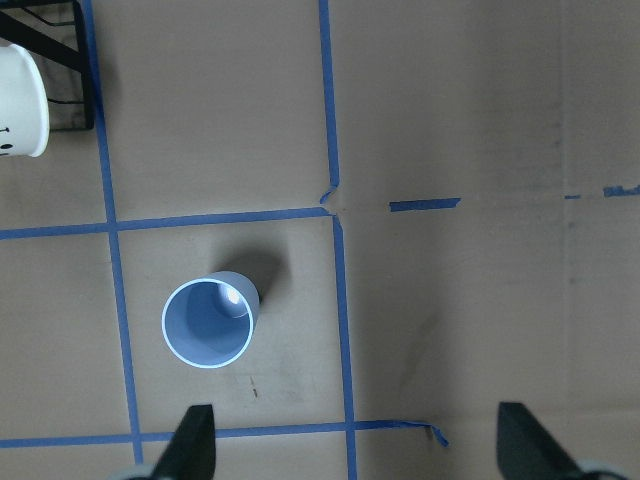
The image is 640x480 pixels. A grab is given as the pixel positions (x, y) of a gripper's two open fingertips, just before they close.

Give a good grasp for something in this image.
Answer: [[178, 282], [252, 347]]

